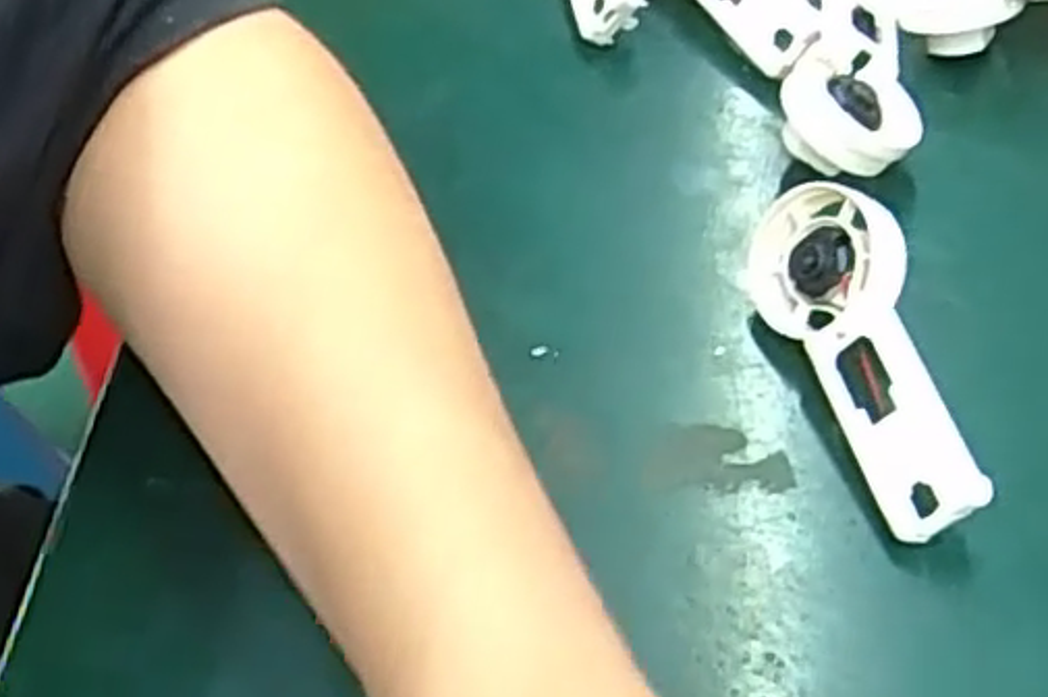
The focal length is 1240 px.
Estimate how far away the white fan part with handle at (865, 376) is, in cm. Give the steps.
Endpoints: (782, 192), (974, 511)
Actual span ~ 8.9 cm
Apparent span = sqrt((974 - 782)**2 + (511 - 192)**2) = 372 px
Distance from the camera = focal length * actual span / apparent span = 1240 * 8.9 / 372 = 29.7 cm
